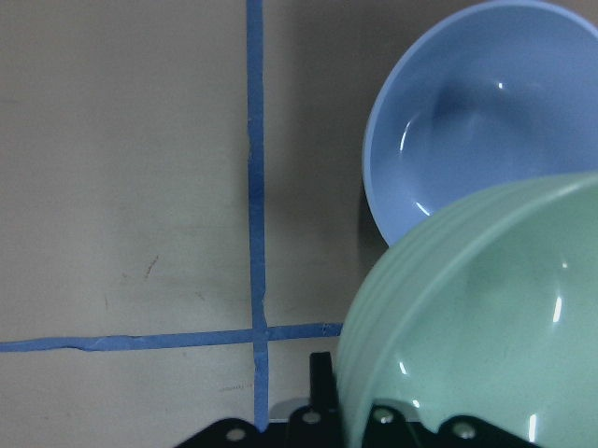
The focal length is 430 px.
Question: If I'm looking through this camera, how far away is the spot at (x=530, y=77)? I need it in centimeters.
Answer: Around 25.1 cm.

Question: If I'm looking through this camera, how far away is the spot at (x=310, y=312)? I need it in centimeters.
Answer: Around 30.3 cm.

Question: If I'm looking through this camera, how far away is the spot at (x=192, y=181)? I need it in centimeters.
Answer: Around 27.5 cm.

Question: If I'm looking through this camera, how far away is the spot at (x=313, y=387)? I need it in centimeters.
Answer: Around 13.3 cm.

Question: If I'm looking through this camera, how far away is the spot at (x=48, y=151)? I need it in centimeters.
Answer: Around 26.2 cm.

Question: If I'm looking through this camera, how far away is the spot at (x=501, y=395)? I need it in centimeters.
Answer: Around 17.8 cm.

